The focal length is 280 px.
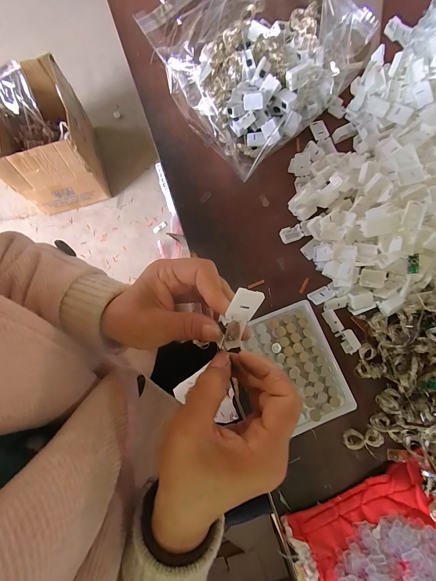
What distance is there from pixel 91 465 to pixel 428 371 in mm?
318

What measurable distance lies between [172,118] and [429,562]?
597mm

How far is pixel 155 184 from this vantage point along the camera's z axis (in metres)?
1.153

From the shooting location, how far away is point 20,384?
0.192 metres

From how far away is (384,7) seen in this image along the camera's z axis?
46.6cm

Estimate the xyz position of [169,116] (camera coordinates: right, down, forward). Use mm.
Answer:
(-69, -246, 388)

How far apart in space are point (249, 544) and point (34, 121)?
157.6 centimetres

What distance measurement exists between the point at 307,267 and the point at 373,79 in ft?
0.850

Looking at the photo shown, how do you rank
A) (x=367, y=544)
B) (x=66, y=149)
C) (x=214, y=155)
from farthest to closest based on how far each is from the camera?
1. (x=66, y=149)
2. (x=214, y=155)
3. (x=367, y=544)

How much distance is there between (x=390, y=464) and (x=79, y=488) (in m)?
0.308

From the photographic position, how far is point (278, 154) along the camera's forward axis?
0.388 metres

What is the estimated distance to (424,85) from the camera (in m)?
0.338

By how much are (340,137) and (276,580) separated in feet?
4.057

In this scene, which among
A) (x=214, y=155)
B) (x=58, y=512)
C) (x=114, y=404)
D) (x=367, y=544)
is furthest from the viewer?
(x=214, y=155)

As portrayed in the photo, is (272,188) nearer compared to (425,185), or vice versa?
(425,185)

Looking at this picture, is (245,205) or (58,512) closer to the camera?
(58,512)

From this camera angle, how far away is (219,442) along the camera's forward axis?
169 millimetres

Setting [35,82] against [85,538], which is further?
[35,82]

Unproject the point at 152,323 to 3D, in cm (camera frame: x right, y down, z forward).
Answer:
(-5.2, 2.6, 21.7)

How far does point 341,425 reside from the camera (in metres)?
0.310

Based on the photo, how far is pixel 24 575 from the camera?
13.2 cm

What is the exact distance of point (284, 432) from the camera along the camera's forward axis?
16.1cm

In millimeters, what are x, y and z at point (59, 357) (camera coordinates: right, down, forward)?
(-133, 56, 231)
